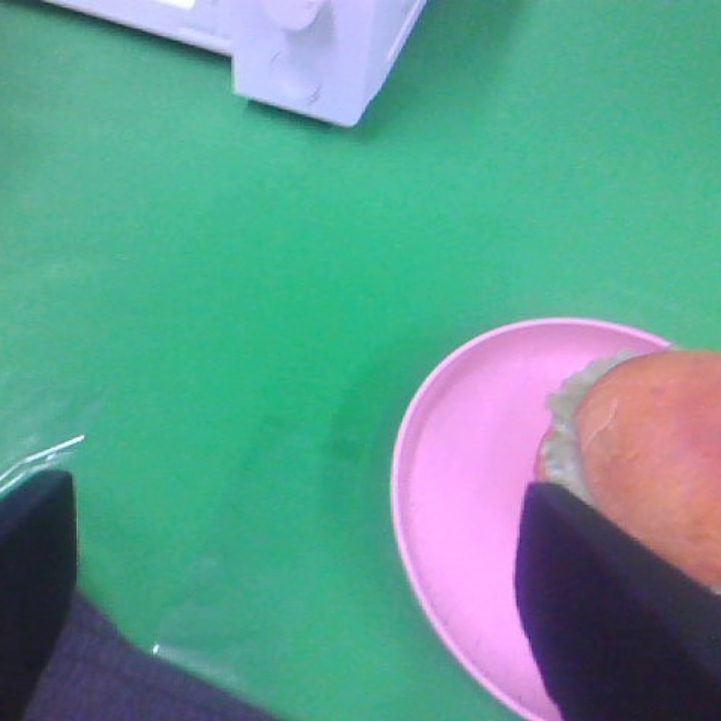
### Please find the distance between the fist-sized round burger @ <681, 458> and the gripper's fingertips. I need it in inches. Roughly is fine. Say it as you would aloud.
nine inches

